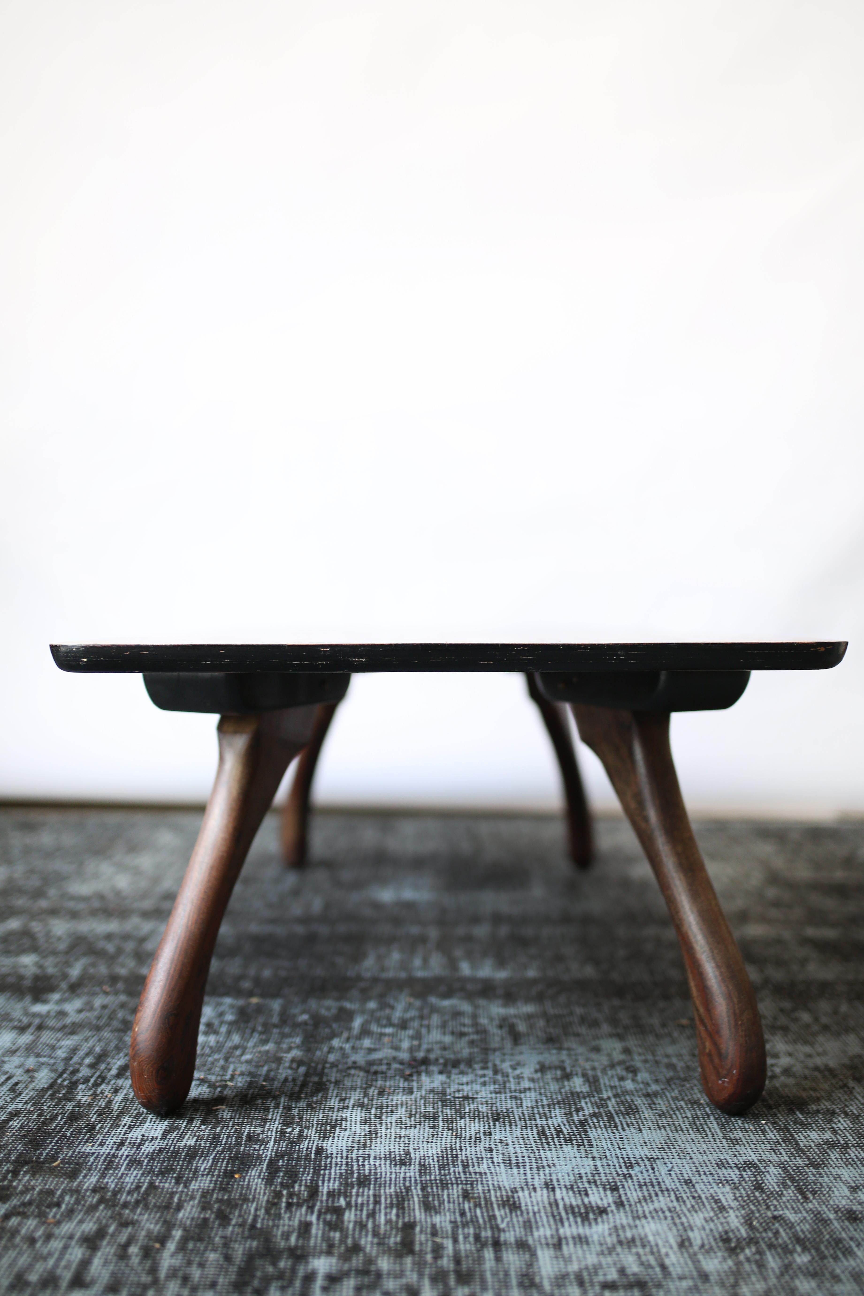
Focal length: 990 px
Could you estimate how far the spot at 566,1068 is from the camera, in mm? I'd say 814 mm.
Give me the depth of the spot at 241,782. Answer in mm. Approximately 778 mm.
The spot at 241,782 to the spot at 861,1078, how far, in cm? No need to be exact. Somewhere around 55 cm.
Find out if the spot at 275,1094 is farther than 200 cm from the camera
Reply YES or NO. NO
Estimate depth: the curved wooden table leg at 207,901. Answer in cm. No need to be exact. Around 75 cm.
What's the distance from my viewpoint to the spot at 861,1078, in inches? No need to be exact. Maybe 32 in.
